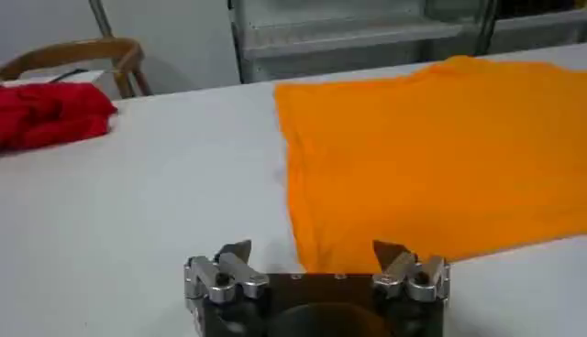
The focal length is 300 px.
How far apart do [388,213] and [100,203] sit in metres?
0.304

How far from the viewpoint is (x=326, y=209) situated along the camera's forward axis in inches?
11.53

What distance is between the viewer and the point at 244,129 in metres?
0.453

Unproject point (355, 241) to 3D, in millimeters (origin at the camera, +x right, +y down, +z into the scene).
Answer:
(52, 58, 256)

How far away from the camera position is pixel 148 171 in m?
0.377

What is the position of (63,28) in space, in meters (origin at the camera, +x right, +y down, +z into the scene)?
(-1.195, -0.744, 1.556)

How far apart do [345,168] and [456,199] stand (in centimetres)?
11.8

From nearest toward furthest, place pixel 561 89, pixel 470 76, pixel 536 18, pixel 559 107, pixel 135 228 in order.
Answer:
pixel 135 228 → pixel 559 107 → pixel 561 89 → pixel 470 76 → pixel 536 18

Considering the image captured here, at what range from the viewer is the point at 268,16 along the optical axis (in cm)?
144.7

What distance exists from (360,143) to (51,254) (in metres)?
0.347

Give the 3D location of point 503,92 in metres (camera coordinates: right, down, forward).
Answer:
(0.342, -0.130, 0.490)

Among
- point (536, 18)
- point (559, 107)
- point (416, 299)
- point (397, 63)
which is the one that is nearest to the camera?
point (416, 299)

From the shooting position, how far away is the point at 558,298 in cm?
20.6

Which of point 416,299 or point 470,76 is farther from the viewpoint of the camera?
point 470,76

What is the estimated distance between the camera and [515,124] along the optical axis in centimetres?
40.5

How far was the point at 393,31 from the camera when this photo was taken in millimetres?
1240

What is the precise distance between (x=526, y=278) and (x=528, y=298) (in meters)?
0.018

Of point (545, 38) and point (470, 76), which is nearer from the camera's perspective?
point (470, 76)

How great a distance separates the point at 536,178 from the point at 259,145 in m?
0.316

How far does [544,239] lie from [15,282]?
43.9 centimetres

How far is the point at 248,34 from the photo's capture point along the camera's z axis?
1.394m

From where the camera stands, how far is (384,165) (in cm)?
34.7

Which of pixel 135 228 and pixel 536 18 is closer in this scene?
pixel 135 228
